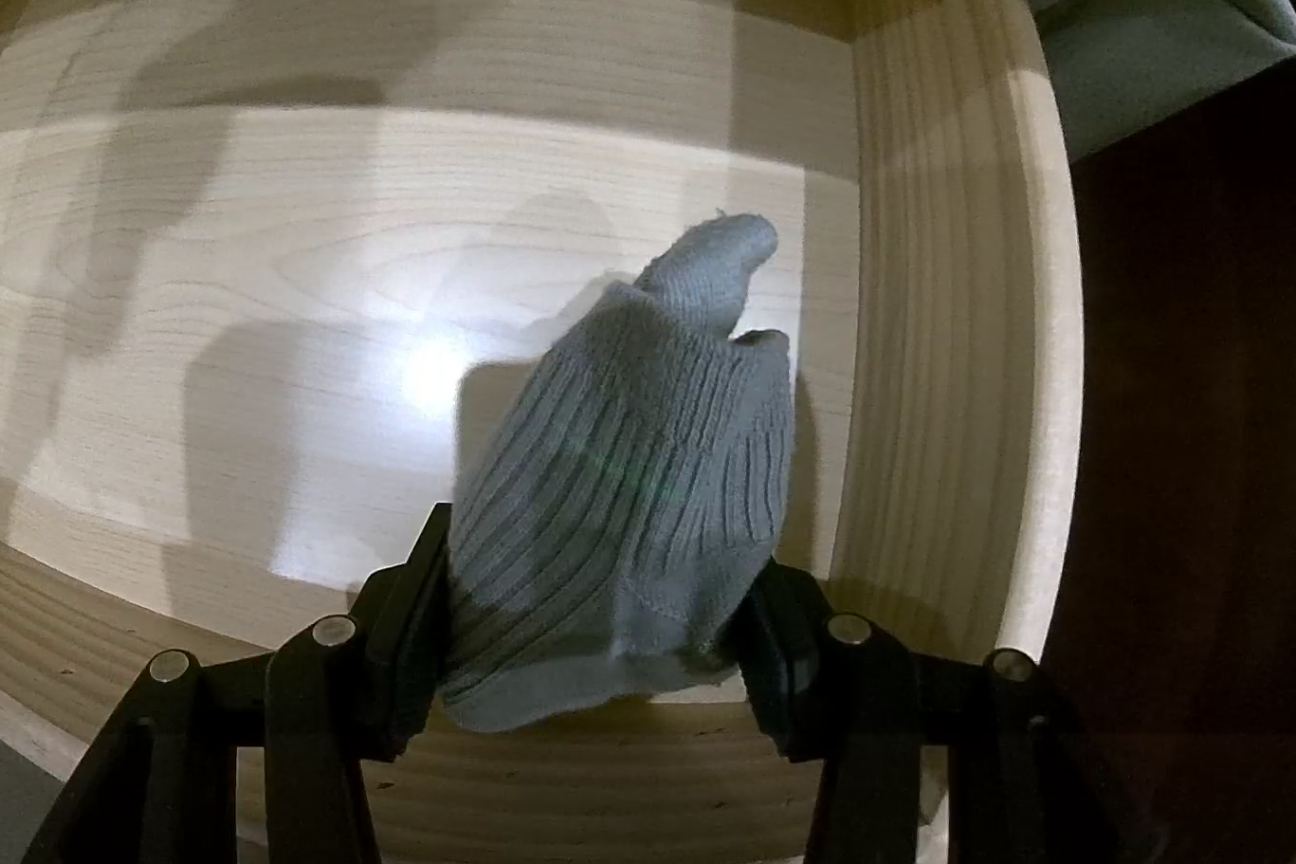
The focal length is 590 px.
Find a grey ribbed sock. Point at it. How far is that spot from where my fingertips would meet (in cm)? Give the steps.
Where the fingertips would meet: pixel (591, 519), depth ≈ 12.9 cm
Grey ribbed sock: pixel (642, 475), depth ≈ 8.3 cm
Ahead = object depth − fingertip depth = 8.3 − 12.9 = -4.6 cm
Right of the fingertips ≈ 0.7 cm
Down from the fingertips ≈ -2.0 cm
Distance = √(ahead² + right² + down²) = √((-4.6)² + 0.7² + (-2.0)²) = 5.1 cm
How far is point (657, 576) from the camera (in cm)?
8.2
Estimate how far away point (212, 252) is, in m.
0.15
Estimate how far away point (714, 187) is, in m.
0.17
